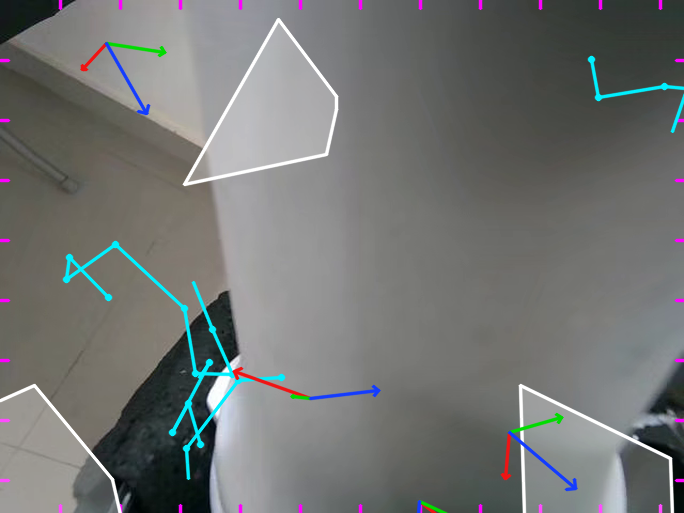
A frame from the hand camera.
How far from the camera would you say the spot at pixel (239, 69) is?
1.6 inches

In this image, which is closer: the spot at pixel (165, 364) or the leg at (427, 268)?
the leg at (427, 268)

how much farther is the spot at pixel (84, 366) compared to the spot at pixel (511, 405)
26.6 inches

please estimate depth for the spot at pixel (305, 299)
2.1 inches

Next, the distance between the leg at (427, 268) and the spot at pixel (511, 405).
0.9 inches

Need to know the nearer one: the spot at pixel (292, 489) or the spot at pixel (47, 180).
the spot at pixel (292, 489)

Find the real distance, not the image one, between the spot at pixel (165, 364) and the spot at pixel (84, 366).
31.4 inches

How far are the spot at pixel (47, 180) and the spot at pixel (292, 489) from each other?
37.0 inches

